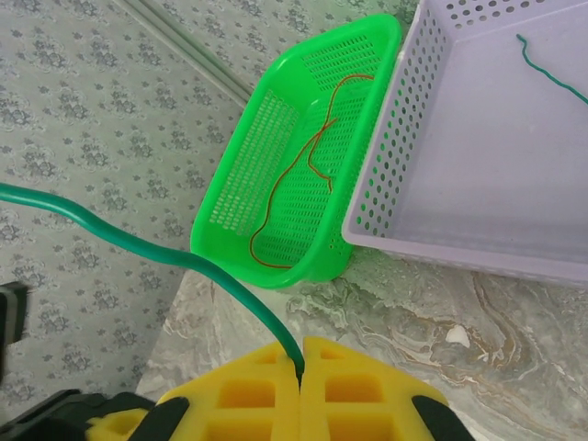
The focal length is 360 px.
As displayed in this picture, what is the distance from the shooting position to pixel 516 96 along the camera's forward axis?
1.254ft

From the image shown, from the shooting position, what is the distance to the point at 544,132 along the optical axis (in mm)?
348

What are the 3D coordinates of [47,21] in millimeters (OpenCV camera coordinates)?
(-410, -330, 588)

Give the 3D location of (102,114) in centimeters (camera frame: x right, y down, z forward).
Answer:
(-35.3, -19.5, 65.1)

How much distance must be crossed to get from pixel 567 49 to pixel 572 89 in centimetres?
5.8

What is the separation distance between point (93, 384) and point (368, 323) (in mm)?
557

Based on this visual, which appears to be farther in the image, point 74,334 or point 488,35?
point 74,334

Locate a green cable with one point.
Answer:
(184, 255)

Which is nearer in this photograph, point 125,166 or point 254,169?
point 254,169

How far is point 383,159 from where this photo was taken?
1.295ft

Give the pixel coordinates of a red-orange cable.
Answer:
(309, 162)

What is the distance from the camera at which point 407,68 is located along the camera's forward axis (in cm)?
42.0

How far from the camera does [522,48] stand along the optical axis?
403 mm

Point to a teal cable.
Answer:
(551, 78)

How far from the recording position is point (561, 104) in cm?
34.7

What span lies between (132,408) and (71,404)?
0.03 m

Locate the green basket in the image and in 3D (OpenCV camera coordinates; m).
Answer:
(230,184), at (-0.102, -0.058, 0.565)

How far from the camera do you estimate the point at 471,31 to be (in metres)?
0.45

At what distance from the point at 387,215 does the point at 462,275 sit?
0.331ft

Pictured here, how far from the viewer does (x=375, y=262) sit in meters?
0.42

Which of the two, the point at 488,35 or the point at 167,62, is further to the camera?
the point at 167,62
